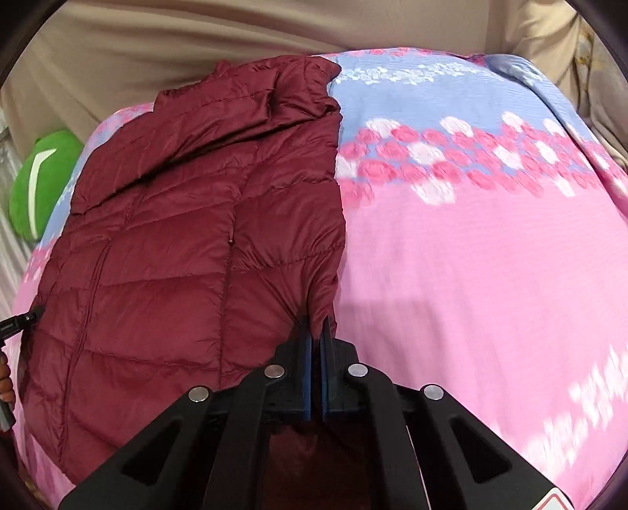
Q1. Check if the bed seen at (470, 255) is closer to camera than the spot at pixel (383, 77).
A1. yes

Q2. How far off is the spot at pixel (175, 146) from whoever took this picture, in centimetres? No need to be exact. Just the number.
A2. 20

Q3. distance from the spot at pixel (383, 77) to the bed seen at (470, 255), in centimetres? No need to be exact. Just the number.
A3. 30

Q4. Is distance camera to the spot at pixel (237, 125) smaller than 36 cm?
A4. yes

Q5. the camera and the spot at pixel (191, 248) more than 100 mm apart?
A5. yes

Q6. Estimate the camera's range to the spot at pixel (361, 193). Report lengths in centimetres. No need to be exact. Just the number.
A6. 20

